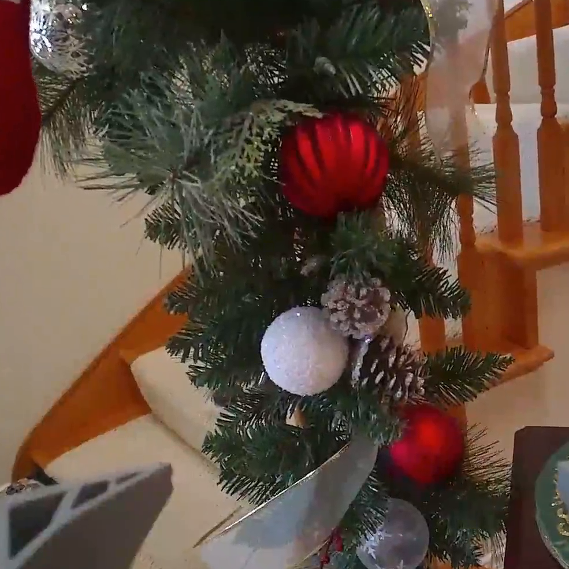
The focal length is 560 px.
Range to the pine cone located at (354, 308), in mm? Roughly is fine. 387 mm
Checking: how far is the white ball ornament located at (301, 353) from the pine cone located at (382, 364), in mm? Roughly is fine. 61 mm
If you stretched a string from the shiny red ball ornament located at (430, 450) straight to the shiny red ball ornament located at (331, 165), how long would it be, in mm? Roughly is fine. 260 mm
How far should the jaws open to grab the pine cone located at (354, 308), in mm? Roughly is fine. 48 mm
